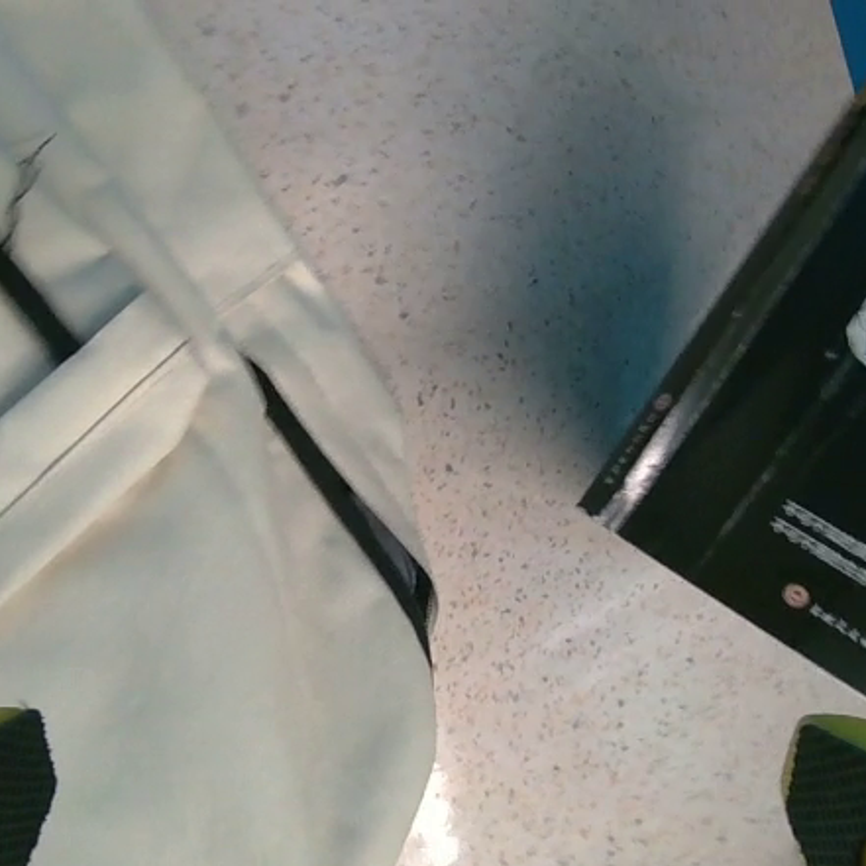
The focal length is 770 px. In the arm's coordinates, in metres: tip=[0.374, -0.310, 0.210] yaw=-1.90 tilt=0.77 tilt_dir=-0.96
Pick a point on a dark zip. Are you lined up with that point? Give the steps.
Dark zip: pixel (354, 519)
Going straight down, the gripper lands at: (157, 640)
Offset right in the picture ≈ 0.072 m
Offset up in the picture ≈ 0.039 m
Picture right, in the arm's axes = (cos(yaw), sin(yaw)) = (cos(-1.90), sin(-1.90)) = (-0.323, -0.946)
Picture up, in the arm's axes = (-sin(yaw), cos(yaw)) = (0.946, -0.323)
Move = offset right · picture right + offset up · picture up = 0.072 · (-0.323, -0.946) + 0.039 · (0.946, -0.323) = (0.014, -0.081) m
Goal = tip + move = (0.374, -0.310) + (0.014, -0.081) = (0.388, -0.391) m
Distance to move = √(0.014² + (-0.081)²) = 0.082 m
Lined up (within 0.02 m)? 0.082 ≥ 0.02, so no
